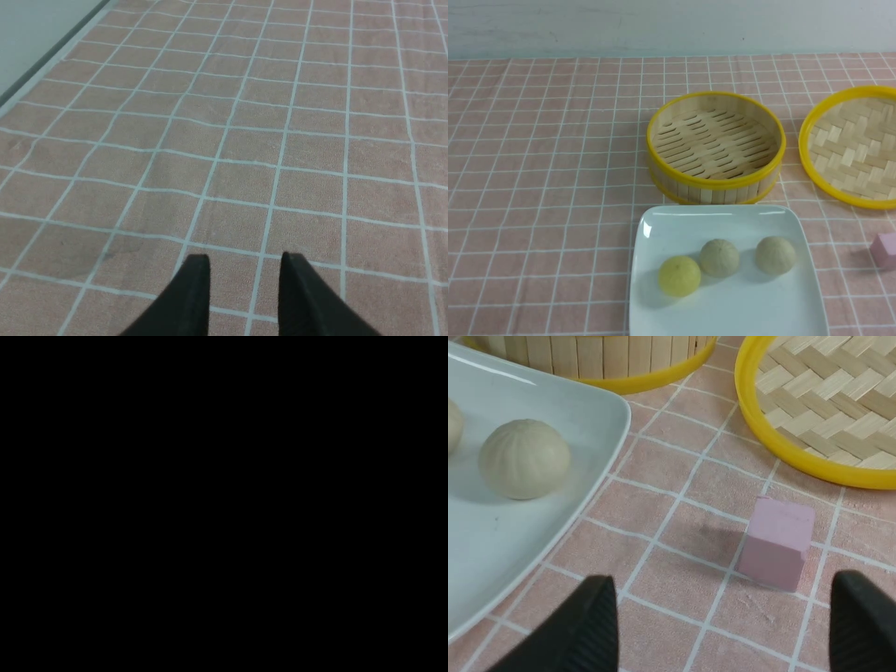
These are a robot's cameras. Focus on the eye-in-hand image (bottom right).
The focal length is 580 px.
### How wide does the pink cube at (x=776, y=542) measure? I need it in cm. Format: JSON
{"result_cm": 3.3}

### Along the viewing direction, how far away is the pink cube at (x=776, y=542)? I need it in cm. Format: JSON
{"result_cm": 31.1}

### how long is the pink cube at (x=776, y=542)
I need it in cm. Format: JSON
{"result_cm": 4.9}

